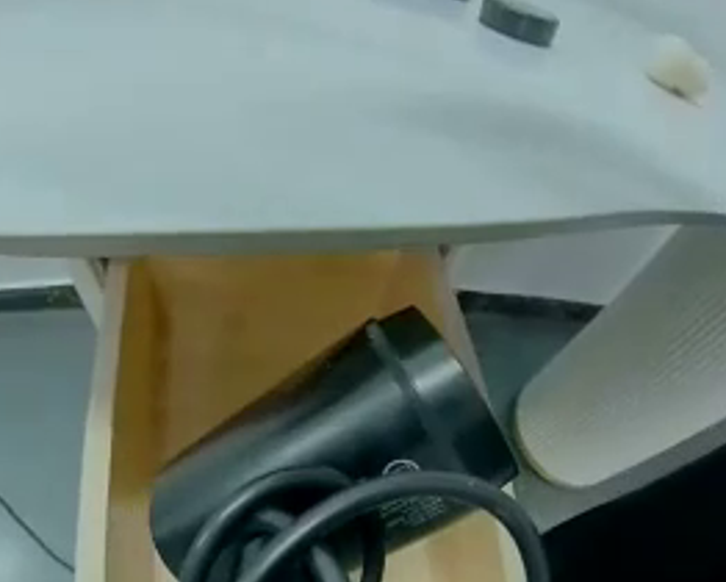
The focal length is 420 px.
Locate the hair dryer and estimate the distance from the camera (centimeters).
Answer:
(333, 447), 14.6 centimeters

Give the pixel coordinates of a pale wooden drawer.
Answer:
(209,339)

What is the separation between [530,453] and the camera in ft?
2.771

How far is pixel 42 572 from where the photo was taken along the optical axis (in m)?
0.541

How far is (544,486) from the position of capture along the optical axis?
837 mm

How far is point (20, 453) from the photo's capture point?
2.229ft

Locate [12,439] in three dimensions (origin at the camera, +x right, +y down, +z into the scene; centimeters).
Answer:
(-78.3, 28.8, 69.2)

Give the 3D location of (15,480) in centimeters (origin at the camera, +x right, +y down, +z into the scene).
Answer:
(-74.7, 36.9, 63.9)

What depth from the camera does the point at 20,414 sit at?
2.401 feet

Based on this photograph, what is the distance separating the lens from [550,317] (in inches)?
46.09

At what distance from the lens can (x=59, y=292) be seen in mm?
873

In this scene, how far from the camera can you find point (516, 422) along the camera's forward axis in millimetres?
900
